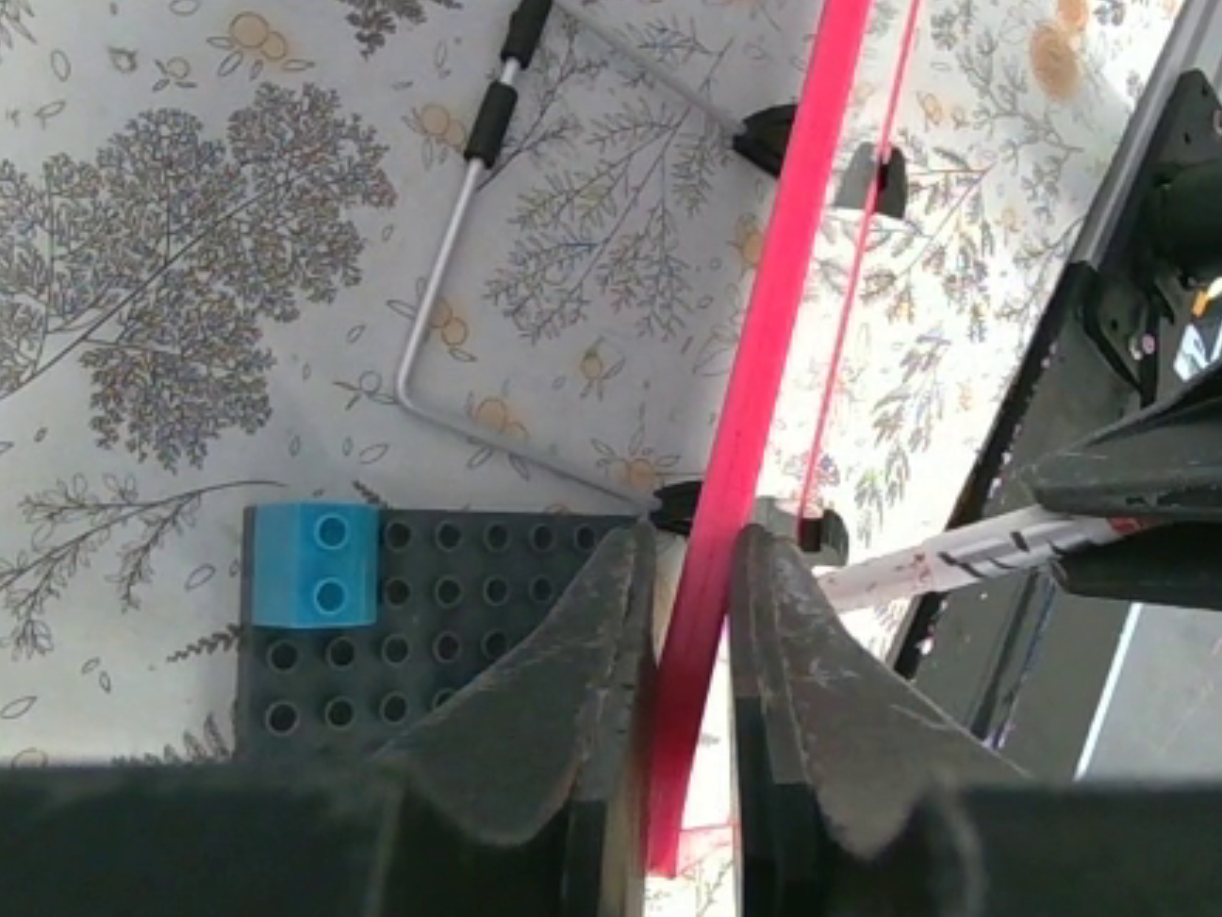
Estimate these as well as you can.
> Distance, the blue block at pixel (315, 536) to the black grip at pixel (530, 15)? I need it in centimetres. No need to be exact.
19 cm.
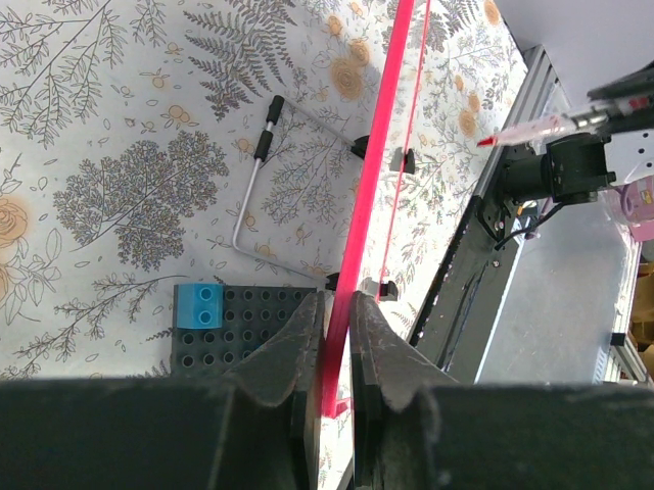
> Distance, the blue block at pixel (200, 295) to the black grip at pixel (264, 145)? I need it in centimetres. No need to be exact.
15 cm.
